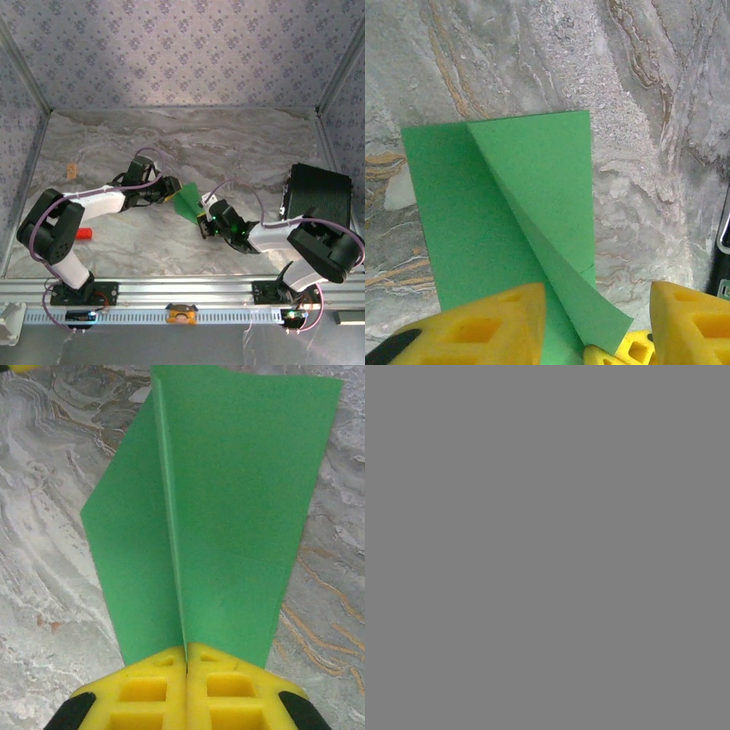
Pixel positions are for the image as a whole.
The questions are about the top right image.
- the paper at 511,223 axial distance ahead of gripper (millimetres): 51
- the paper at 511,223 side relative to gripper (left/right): left
